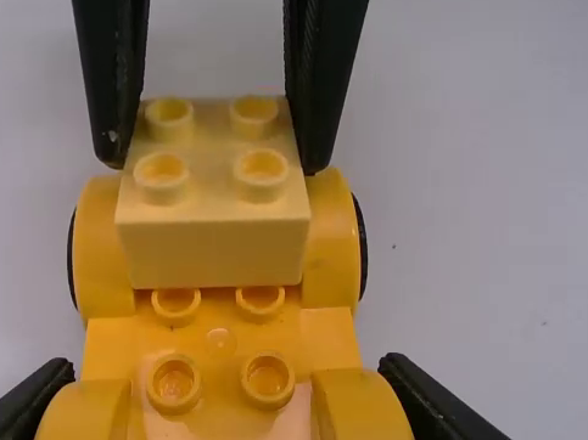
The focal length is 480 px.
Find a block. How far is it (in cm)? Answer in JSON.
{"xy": [212, 213], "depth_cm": 7.9}
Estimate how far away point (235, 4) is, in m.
0.200
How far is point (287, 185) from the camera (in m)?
0.083
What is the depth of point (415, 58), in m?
0.176
